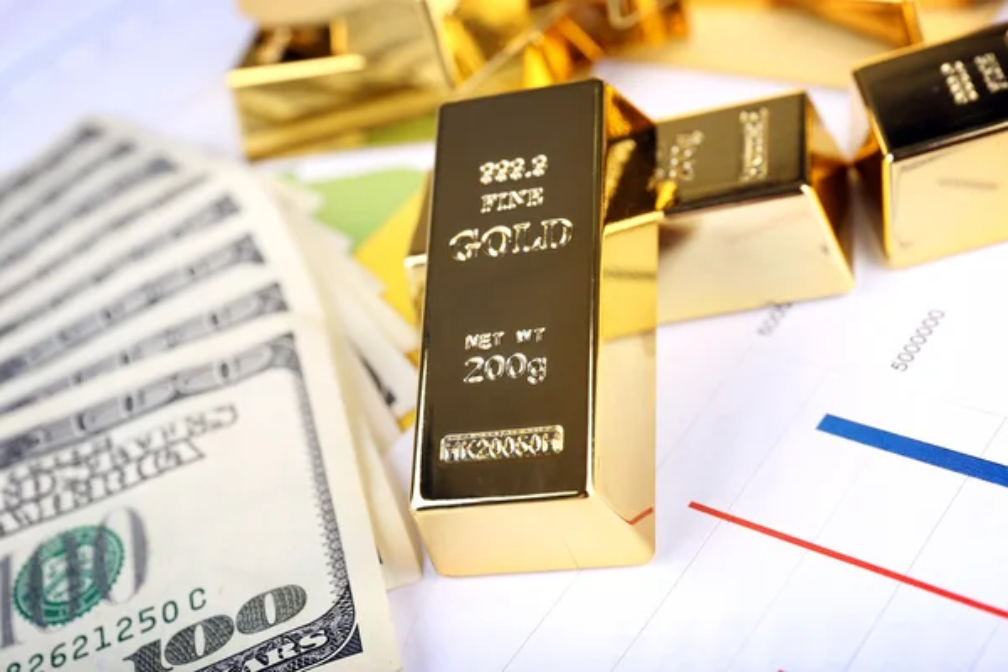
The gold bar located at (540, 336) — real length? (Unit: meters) Approx. 0.080m.
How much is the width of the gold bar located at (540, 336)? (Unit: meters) Approx. 0.037m.
